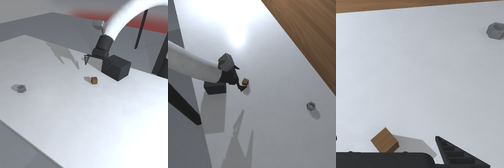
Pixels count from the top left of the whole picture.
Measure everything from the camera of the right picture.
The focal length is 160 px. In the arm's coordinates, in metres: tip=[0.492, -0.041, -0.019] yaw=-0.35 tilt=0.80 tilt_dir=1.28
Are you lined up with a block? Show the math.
Block: pixel (385, 141)
Where the gripper would land if lowered vertically: (394, 155)
Error right in the image ~ -0.009 m
Error up in the image ~ 0.010 m
Image right, in the arm's axes = (cos(yaw), sin(yaw)) = (cos(-0.35), sin(-0.35)) = (0.939, -0.343)
Image up, in the arm's axes = (-sin(yaw), cos(yaw)) = (0.343, 0.939)
Move = error right * image right + error up * image up = -0.009 * (0.939, -0.343) + 0.010 * (0.343, 0.939) = (-0.005, 0.012) m
New position = tip + move = (0.492, -0.041) + (-0.005, 0.012) = (0.487, -0.029) m
Length of the move = sqrt((-0.005)**2 + 0.012**2) = 0.013 m
Lined up (within 0.02 m)? 0.013 < 0.02, so yes
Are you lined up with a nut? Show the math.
Nut: pixel (496, 33)
Where the gripper would land if lowered vertically: (394, 155)
Error right in the image ~ 0.200 m
Error up in the image ~ 0.219 m
Image right, in the arm's axes = (cos(yaw), sin(yaw)) = (cos(-0.35), sin(-0.35)) = (0.939, -0.343)
Image up, in the arm's axes = (-sin(yaw), cos(yaw)) = (0.343, 0.939)
Move = error right * image right + error up * image up = 0.200 * (0.939, -0.343) + 0.219 * (0.343, 0.939) = (0.263, 0.137) m
New position = tip + move = (0.492, -0.041) + (0.263, 0.137) = (0.755, 0.096) m
Length of the move = sqrt(0.263**2 + 0.137**2) = 0.297 m
Lined up (within 0.02 m)? 0.297 >= 0.02, so no
